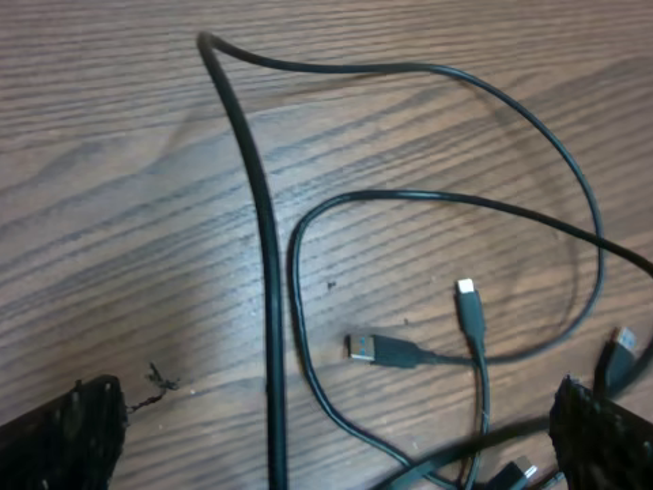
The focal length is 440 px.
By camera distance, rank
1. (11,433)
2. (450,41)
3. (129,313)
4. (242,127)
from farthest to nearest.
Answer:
(450,41), (242,127), (129,313), (11,433)

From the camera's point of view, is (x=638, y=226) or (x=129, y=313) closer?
(x=129, y=313)

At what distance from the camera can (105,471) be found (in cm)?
8.9

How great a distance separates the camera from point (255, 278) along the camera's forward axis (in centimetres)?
21.8

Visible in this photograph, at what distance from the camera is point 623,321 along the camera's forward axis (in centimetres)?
27.3

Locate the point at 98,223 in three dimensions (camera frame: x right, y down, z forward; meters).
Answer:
(-0.103, -0.010, 0.204)

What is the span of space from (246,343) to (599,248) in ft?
0.74

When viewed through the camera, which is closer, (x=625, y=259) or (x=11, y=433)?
(x=11, y=433)

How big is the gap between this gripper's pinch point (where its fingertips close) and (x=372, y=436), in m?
0.14

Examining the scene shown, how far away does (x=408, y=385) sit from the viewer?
23.2cm

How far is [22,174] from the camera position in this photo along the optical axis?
7.82 inches

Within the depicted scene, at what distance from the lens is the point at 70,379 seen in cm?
19.4

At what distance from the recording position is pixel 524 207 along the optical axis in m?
0.26

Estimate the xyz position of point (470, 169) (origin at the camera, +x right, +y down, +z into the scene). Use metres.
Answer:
(0.084, -0.044, 0.256)

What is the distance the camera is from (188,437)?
0.20 m

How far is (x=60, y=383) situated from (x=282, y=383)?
0.314 ft

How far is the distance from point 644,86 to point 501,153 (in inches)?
5.42

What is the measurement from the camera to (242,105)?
0.743 ft

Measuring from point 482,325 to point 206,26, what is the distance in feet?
0.70

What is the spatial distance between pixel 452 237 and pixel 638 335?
14.8 cm

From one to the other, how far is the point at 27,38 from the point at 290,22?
0.12 metres

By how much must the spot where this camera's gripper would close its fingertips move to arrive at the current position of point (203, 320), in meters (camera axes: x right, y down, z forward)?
(-0.061, 0.002, 0.115)

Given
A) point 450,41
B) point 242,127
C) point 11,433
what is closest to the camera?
point 11,433

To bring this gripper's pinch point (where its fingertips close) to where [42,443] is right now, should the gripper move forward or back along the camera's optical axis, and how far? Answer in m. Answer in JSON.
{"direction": "back", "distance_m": 0.023}

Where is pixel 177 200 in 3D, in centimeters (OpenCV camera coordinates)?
(-7.1, -2.1, 21.4)

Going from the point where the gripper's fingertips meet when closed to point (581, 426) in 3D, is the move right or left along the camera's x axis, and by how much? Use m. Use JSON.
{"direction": "right", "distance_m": 0.046}

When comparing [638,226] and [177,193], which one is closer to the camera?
[177,193]
